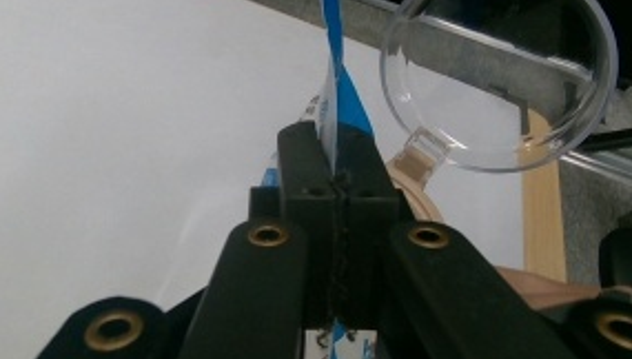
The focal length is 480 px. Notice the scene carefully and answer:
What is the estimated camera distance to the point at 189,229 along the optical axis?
27.0cm

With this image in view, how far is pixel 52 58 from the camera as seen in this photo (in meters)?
0.305

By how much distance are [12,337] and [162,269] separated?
75 mm

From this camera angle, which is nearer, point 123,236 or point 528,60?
point 528,60

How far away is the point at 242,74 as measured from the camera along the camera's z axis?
345 millimetres

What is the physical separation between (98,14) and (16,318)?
0.219m

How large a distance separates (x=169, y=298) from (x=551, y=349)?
219 millimetres

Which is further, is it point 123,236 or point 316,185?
point 123,236

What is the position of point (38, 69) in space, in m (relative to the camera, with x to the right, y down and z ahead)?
(-0.178, -0.071, 0.298)

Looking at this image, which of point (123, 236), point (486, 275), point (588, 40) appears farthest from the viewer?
point (123, 236)

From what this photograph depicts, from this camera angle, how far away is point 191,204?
0.913 feet

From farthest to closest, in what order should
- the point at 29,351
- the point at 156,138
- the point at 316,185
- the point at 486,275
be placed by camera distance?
the point at 156,138
the point at 29,351
the point at 316,185
the point at 486,275

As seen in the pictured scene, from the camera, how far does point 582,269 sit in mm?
1213

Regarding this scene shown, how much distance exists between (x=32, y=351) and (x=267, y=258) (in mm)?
201

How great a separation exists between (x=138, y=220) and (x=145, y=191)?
1.9 cm

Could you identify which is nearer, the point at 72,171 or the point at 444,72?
the point at 444,72

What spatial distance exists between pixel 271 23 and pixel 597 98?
0.892 ft

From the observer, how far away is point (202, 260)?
0.262 m

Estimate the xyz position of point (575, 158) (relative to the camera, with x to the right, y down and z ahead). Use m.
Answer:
(0.746, -0.061, 1.427)

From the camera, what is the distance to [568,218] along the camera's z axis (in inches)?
51.25

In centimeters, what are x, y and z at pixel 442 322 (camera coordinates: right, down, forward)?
(1.6, 1.8, 6.1)

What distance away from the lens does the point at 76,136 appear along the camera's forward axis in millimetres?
280

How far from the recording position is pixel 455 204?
13.25 inches
